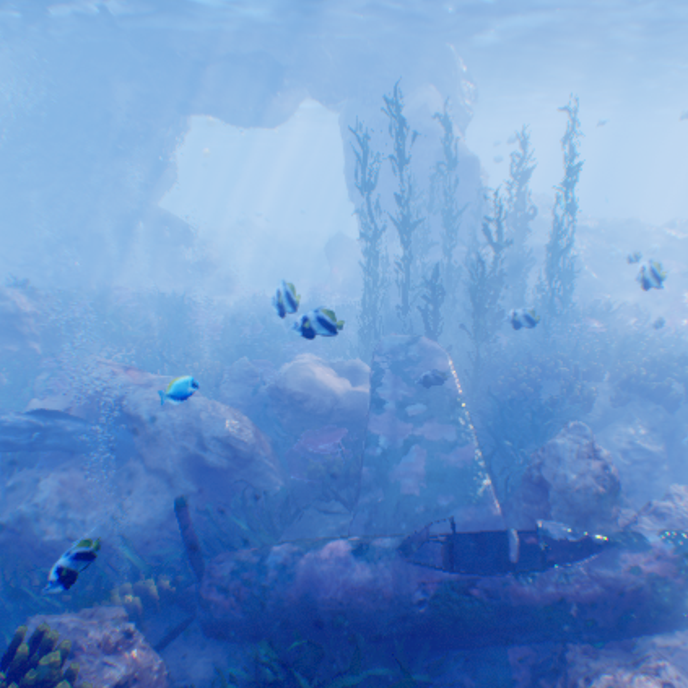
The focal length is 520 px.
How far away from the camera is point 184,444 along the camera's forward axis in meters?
10.5

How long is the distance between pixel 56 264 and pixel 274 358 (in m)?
14.6

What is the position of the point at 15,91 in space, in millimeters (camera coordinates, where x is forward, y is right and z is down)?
(26570, -15679, -12000)

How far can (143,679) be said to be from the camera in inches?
244

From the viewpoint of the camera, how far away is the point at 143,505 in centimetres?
1022

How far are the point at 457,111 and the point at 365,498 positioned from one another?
24.0 meters

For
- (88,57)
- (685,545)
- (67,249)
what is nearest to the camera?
(685,545)

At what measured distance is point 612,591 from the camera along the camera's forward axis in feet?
19.3

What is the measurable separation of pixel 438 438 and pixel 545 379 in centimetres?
630

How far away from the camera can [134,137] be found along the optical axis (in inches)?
1040

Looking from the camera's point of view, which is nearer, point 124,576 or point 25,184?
point 124,576

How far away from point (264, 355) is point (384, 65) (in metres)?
15.5

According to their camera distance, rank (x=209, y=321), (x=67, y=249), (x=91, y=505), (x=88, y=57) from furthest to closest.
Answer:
(x=67, y=249)
(x=88, y=57)
(x=209, y=321)
(x=91, y=505)

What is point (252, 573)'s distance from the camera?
721cm

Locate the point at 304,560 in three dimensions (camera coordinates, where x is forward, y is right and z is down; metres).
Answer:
(7.08, -0.52, 3.00)

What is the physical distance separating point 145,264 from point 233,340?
11.1 m

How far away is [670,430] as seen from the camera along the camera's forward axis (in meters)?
13.2

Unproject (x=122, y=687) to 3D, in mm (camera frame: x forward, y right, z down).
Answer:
(5872, -2494, 3910)

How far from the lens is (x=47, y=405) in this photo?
13.7m

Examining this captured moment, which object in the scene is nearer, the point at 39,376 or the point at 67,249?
the point at 39,376

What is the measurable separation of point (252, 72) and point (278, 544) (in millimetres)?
23957

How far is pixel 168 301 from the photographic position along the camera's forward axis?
21.9m

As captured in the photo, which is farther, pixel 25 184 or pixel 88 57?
pixel 25 184
